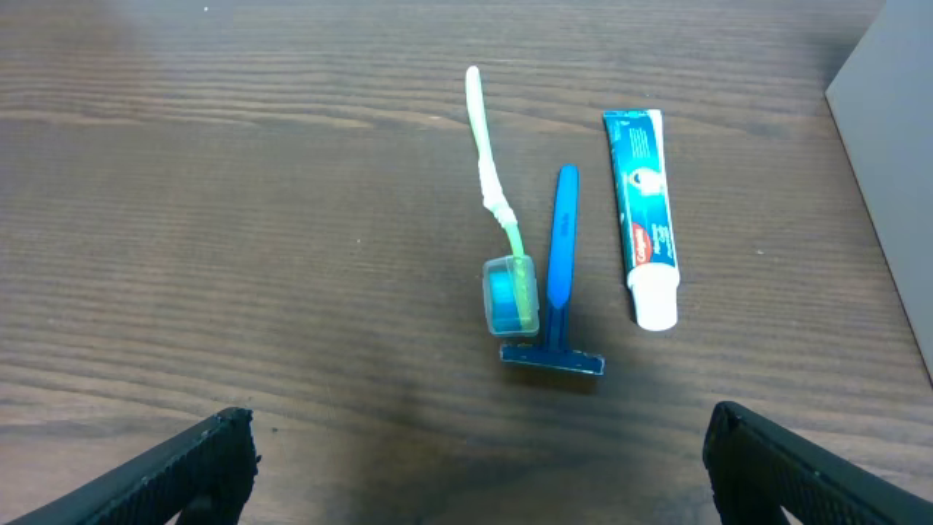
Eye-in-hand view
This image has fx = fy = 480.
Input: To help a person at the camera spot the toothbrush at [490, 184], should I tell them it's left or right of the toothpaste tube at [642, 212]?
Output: Left
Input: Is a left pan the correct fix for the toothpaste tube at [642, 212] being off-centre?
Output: No
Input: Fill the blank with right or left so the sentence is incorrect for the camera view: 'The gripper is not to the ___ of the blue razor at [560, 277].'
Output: Left
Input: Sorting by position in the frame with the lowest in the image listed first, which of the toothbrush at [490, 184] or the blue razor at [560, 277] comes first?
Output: The blue razor
